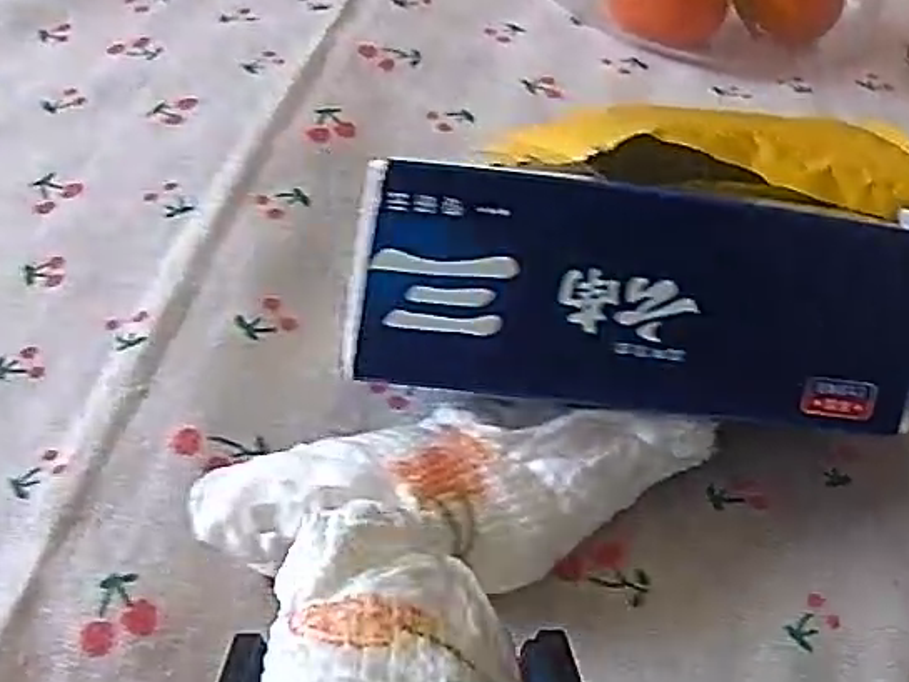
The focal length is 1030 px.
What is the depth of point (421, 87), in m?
0.294
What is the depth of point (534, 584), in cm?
19.5
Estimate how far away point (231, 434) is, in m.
0.212
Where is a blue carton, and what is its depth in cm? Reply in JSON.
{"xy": [639, 315], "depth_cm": 17.3}
